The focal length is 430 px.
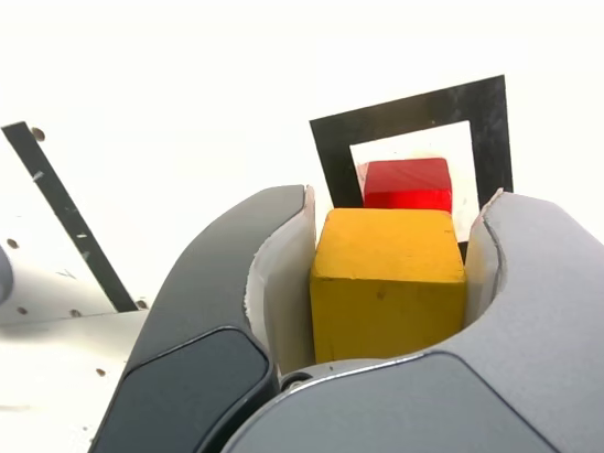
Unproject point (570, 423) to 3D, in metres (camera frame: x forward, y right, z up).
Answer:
(0.050, 0.032, -0.024)

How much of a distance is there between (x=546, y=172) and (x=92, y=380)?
39.5 cm

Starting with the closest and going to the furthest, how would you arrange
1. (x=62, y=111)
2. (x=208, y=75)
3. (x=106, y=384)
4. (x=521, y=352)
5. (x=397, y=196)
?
(x=521, y=352), (x=397, y=196), (x=208, y=75), (x=62, y=111), (x=106, y=384)

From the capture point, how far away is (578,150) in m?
0.208

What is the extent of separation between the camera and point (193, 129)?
245 mm

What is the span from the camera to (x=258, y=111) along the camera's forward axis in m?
0.232

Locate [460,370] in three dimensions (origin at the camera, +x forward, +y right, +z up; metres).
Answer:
(0.058, 0.022, -0.020)

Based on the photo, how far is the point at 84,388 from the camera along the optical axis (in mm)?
397

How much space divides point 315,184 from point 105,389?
29.2 centimetres

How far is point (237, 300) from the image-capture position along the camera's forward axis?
80 mm

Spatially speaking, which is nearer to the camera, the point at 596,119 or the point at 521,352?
the point at 521,352

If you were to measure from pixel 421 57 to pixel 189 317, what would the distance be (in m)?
0.176

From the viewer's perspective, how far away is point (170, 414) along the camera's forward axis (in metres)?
0.063

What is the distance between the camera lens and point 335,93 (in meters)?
0.219

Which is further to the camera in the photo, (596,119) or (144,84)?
(144,84)

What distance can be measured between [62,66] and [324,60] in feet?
0.487

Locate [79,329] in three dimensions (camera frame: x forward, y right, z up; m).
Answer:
(0.354, -0.182, -0.084)

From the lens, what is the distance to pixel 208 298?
0.266 ft

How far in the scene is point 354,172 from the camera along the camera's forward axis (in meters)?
0.238

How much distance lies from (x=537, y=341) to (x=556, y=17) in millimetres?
181

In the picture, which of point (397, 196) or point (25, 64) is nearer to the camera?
point (397, 196)

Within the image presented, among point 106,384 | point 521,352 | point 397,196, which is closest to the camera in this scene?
point 521,352

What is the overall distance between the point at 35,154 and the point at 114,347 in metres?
0.168
